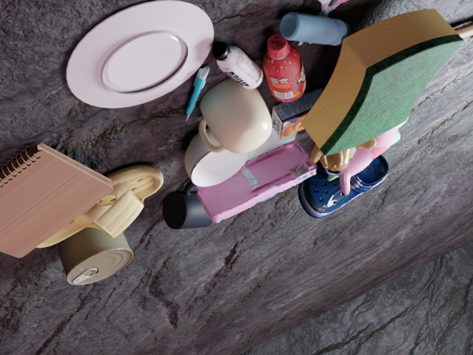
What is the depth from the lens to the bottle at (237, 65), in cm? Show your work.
Opposite edges: (213, 44), (260, 84)
True size parallel to the image plane ≈ 9.1 cm
Size in pixels = sqrt((260 - 213)^2 + (84 - 44)^2) = 62 px
Focal length ≈ 660 px
Distance from the camera = focal length * true size / size in pixels = 660 * 9.1 / 62 = 96.9 cm
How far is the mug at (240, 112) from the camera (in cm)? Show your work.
Opposite edges: (232, 79), (232, 152)
True size parallel to the image plane ≈ 11.5 cm
Size in pixels = 152 - 79 = 73 px
Distance from the camera = focal length * true size / size in pixels = 660 * 11.5 / 73 = 104.0 cm
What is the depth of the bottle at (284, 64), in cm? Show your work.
Opposite edges: (274, 33), (290, 102)
True size parallel to the image plane ≈ 10.7 cm
Size in pixels = sqrt((290 - 274)^2 + (102 - 33)^2) = 71 px
Distance from the camera = focal length * true size / size in pixels = 660 * 10.7 / 71 = 99.5 cm
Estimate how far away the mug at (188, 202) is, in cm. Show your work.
Opposite edges: (186, 181), (206, 227)
True size parallel to the image plane ≈ 9.6 cm
Size in pixels = sqrt((206 - 186)^2 + (227 - 181)^2) = 50 px
Distance from the camera = focal length * true size / size in pixels = 660 * 9.6 / 50 = 126.7 cm
